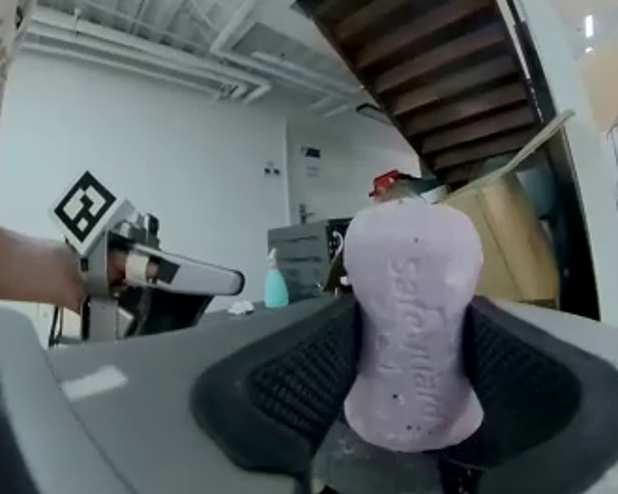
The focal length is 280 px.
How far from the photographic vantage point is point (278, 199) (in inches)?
120.78

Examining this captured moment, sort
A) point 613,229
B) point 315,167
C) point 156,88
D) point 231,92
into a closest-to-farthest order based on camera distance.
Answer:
1. point 613,229
2. point 156,88
3. point 231,92
4. point 315,167

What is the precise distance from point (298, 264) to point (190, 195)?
1576mm

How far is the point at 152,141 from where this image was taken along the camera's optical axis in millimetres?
2368

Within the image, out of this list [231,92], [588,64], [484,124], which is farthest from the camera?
[231,92]

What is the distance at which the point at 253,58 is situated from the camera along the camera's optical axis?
2.174 meters

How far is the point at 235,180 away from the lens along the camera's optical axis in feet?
9.167

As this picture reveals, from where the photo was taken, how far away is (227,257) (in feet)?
8.960

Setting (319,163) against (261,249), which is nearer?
(261,249)

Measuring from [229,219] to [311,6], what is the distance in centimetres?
194.5

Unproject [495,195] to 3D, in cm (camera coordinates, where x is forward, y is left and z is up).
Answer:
(55.3, -42.5, 10.3)

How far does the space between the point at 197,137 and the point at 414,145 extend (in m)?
2.034

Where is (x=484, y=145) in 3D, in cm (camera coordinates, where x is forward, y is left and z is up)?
(207.8, -153.9, 87.5)

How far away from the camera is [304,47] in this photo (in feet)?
7.412

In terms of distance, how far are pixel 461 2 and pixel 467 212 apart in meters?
1.627

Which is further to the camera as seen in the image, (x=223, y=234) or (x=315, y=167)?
(x=315, y=167)

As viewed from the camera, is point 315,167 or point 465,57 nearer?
point 465,57

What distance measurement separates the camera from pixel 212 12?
1.841 m

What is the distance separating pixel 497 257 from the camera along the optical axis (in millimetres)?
569

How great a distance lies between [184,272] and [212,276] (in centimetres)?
2.6

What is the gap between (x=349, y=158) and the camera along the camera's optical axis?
3.663 meters

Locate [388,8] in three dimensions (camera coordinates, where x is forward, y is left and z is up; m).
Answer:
(1.373, -0.410, 1.535)

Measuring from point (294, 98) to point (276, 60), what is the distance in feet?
3.349
